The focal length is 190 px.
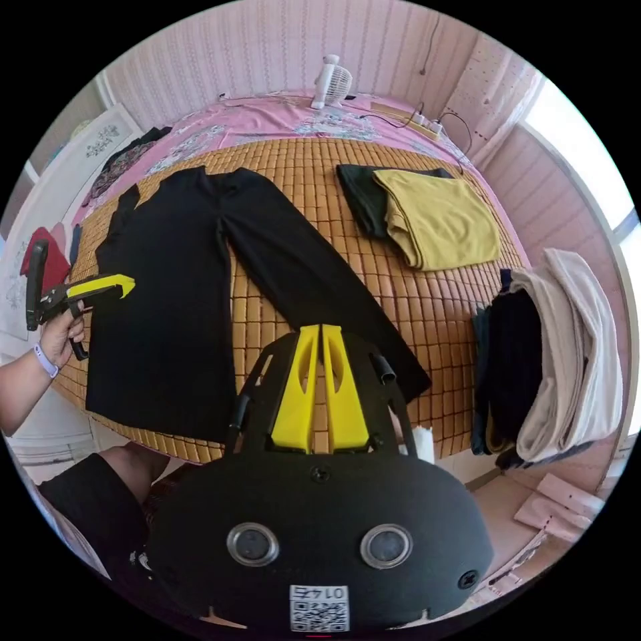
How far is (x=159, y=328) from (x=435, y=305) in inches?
22.08

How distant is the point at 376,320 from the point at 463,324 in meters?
0.208

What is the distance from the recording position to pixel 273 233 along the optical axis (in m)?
0.347

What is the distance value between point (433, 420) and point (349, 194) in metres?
0.522

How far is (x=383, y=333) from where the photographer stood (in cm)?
31.5

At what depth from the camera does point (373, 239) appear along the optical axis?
1.204 ft

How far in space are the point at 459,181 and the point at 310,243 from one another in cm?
50.2

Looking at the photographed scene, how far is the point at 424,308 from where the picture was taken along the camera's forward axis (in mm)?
334

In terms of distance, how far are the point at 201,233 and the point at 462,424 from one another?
2.277ft

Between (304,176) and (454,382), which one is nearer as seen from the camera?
(454,382)

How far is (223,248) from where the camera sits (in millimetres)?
336

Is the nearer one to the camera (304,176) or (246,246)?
(246,246)

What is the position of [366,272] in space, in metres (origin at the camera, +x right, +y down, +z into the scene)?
(0.089, -0.101, 0.347)

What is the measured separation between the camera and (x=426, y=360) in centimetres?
31.2

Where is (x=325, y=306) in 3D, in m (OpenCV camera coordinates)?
(0.008, -0.032, 0.321)

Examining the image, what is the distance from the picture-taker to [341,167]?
0.386 metres

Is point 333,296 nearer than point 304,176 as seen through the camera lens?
Yes

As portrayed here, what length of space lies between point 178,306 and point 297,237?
0.275 metres

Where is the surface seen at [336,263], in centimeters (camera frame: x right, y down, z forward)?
(3.0, -11.5, 33.9)

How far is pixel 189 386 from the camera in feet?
0.921

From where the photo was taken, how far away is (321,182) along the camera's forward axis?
1.335 ft
